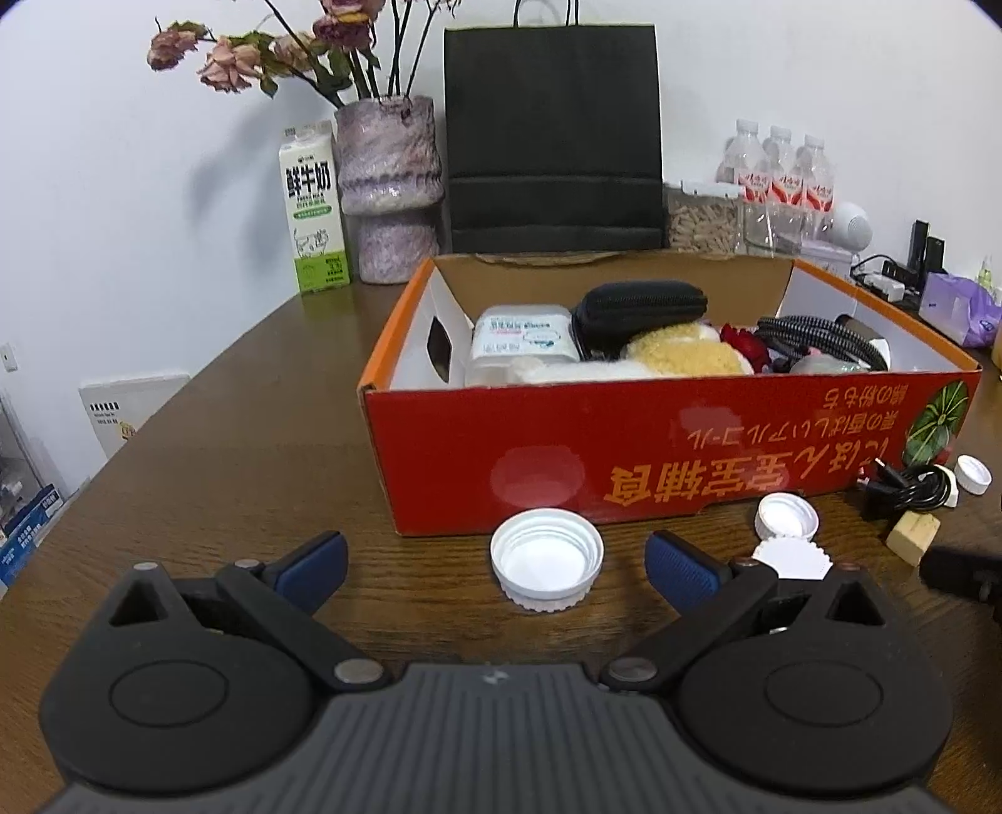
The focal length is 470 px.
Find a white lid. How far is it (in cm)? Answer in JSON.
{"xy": [544, 552], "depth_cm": 17.1}
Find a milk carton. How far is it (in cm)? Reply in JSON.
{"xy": [311, 207], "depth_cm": 54.2}
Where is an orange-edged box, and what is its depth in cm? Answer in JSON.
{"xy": [464, 459], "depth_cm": 17.2}
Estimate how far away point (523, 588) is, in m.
0.157
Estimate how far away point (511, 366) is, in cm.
23.2
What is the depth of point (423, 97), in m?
0.472
